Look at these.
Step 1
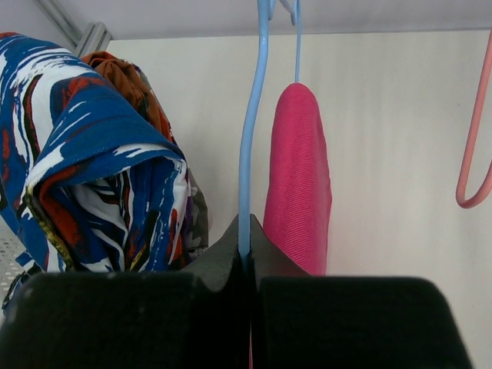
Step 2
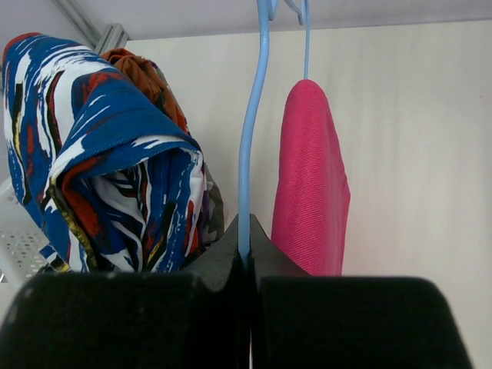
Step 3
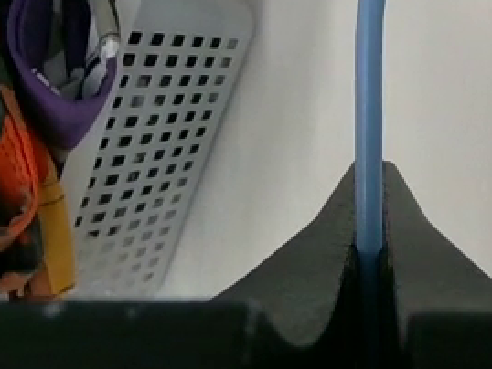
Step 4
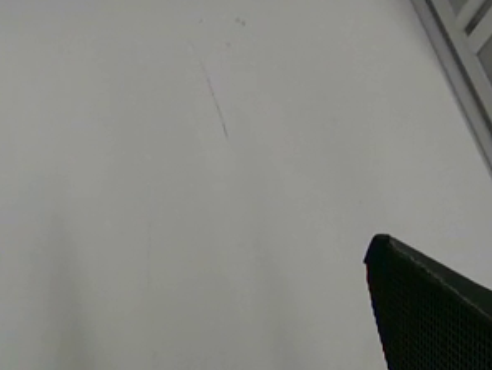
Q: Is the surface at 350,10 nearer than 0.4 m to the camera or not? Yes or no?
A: no
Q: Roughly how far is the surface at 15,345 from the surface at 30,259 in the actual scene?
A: 0.057 m
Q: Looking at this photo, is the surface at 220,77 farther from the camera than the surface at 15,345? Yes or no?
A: yes
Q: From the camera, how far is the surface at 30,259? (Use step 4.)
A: 0.419 m
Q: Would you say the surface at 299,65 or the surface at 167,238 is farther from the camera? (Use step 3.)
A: the surface at 167,238
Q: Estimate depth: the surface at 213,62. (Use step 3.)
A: 0.376 m
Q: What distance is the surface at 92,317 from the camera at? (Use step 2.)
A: 0.032 m
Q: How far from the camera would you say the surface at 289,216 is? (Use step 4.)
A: 0.469 m
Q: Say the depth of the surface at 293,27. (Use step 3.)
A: 0.374 m
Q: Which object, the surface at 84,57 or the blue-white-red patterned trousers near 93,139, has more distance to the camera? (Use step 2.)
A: the surface at 84,57
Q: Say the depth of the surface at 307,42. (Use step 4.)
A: 0.546 m
